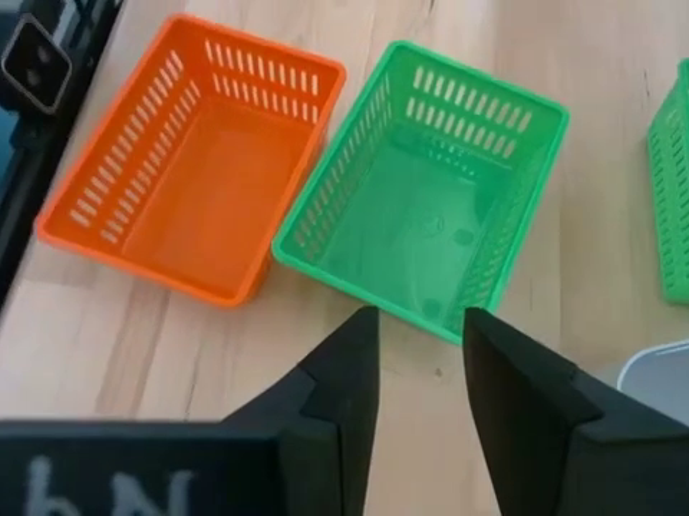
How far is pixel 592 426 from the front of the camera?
0.181 ft

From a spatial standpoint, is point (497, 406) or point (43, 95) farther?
point (43, 95)

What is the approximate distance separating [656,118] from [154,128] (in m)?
0.33

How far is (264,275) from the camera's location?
0.28 metres

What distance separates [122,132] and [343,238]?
5.48 inches

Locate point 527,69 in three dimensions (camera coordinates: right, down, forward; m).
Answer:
(0.135, -0.140, 0.334)

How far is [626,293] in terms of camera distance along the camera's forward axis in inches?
10.98

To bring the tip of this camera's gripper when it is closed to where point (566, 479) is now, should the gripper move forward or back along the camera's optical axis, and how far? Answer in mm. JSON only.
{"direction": "back", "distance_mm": 51}

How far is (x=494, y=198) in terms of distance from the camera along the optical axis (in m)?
0.30

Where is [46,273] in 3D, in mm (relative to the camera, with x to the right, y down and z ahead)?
(-177, 9, 289)

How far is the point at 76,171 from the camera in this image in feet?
0.81

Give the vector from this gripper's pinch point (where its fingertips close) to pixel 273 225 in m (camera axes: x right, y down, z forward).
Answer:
(-0.052, -0.035, 0.124)

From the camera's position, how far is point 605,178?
0.30 metres

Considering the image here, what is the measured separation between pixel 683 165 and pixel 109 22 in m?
0.41

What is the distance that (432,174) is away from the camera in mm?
308

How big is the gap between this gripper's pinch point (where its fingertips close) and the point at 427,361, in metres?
0.17

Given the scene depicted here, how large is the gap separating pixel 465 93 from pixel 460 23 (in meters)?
0.11

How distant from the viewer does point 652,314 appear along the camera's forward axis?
27.4 centimetres

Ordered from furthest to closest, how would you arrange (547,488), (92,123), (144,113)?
(92,123)
(144,113)
(547,488)

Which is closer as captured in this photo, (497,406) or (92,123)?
(497,406)

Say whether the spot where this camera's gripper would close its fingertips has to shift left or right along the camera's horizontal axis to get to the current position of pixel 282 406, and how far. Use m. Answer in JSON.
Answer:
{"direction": "left", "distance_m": 0.026}

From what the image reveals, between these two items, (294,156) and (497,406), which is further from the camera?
(294,156)

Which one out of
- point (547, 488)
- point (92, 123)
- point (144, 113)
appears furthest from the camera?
point (92, 123)

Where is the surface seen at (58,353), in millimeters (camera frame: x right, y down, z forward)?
(-161, 54, 273)

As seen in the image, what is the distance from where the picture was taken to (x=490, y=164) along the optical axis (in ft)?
1.01

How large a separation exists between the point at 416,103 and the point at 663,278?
0.19 metres
